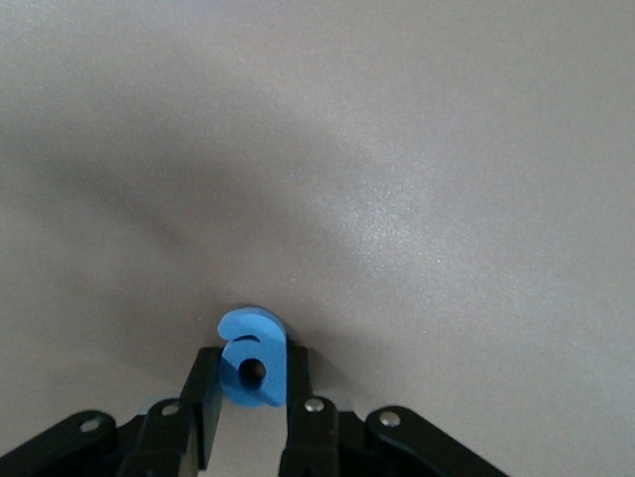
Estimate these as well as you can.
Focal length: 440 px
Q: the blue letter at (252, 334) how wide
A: I'd estimate 2.2cm.
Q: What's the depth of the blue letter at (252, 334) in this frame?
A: 14.8cm from the camera.
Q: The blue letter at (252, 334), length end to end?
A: 3.4cm end to end.
